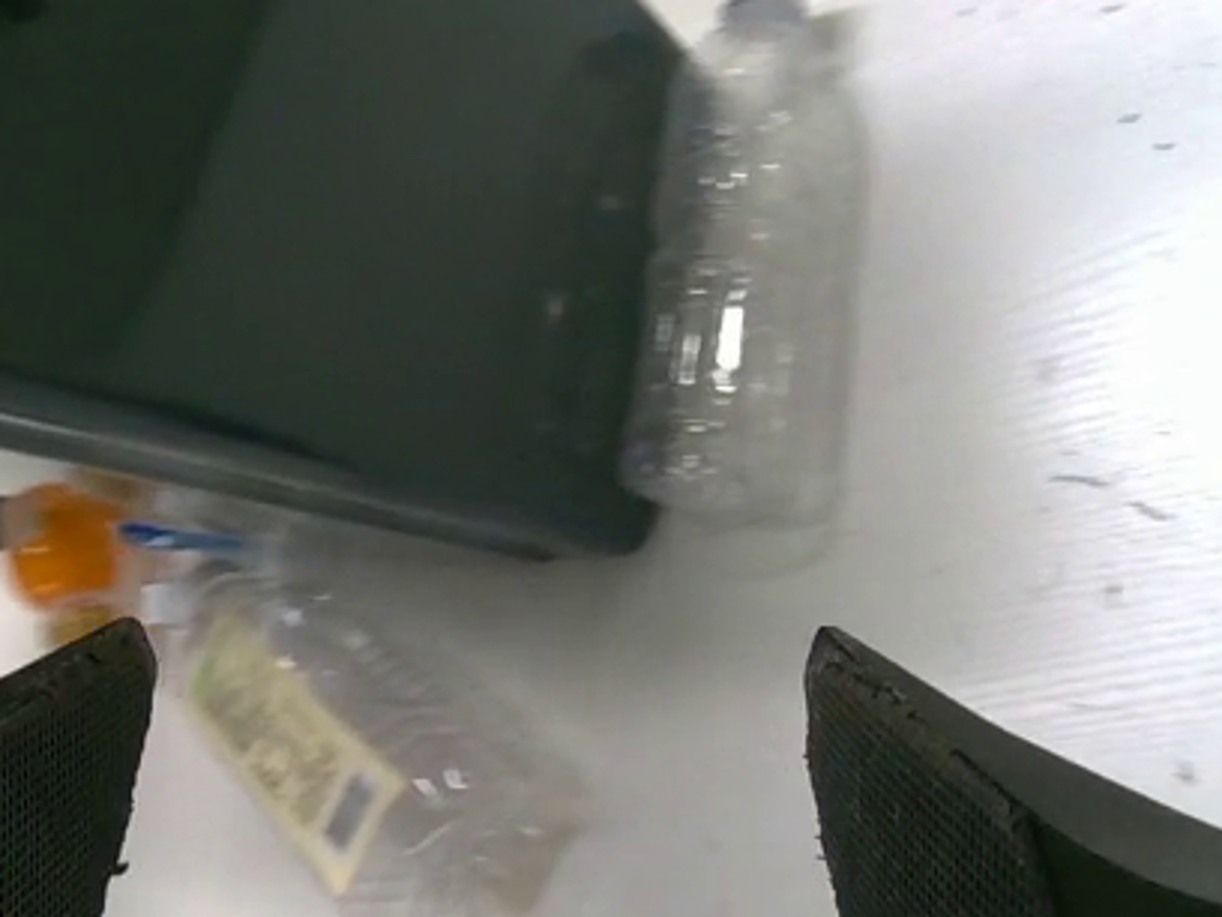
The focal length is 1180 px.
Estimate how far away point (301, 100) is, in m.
0.306
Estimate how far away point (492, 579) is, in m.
0.517
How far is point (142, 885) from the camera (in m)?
0.647
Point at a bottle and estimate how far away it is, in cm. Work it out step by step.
Location: (735, 439)
Endpoints: (658, 228), (848, 249)
Size in pixels = √((848 − 658)² + (249 − 228)²) = 191 px
Actual size ≈ 7.0 cm
Distance = focal length × actual size / size in pixels = 1180 × 7.0 / 191 = 43.2 cm
